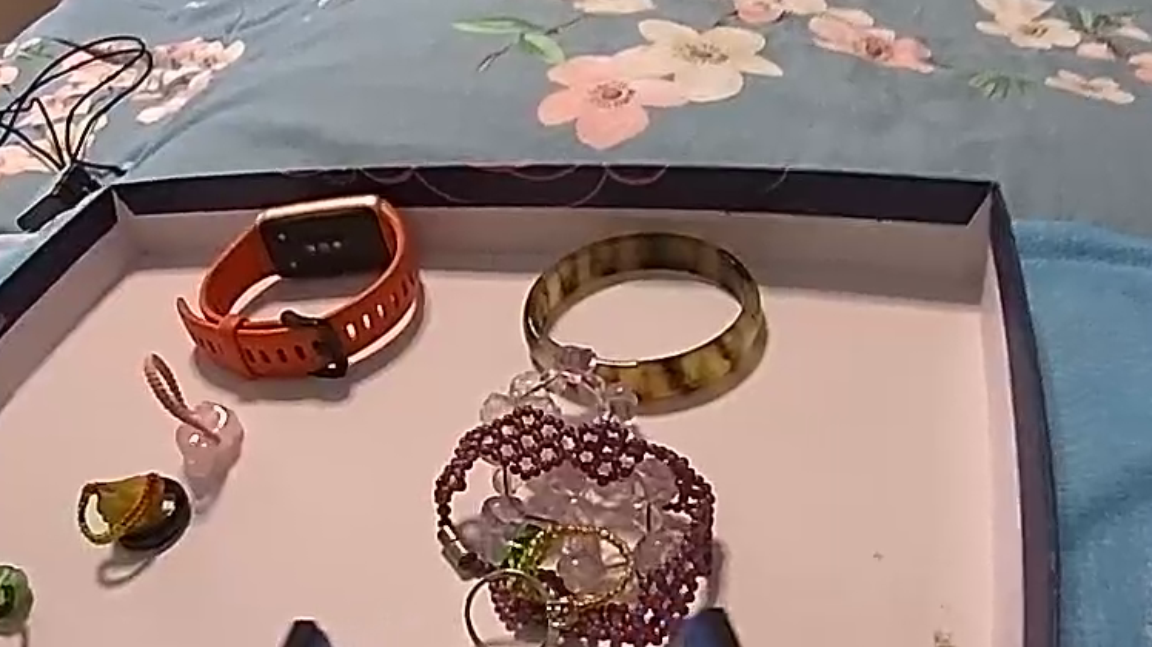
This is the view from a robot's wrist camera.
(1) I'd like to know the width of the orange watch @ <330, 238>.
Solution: About 2.8 inches.
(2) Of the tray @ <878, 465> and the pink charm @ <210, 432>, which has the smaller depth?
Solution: The tray is closer.
